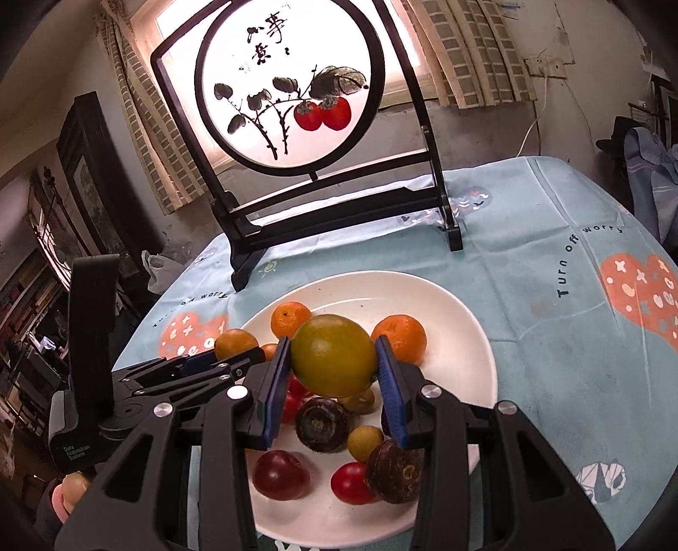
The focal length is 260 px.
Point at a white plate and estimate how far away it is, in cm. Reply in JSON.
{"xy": [460, 360], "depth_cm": 17.5}
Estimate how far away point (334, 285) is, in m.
0.29
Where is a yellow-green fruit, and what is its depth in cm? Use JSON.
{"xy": [333, 351], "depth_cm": 10.9}
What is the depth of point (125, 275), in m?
1.37
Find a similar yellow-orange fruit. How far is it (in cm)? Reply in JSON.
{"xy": [406, 335], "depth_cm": 18.3}
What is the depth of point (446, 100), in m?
0.62
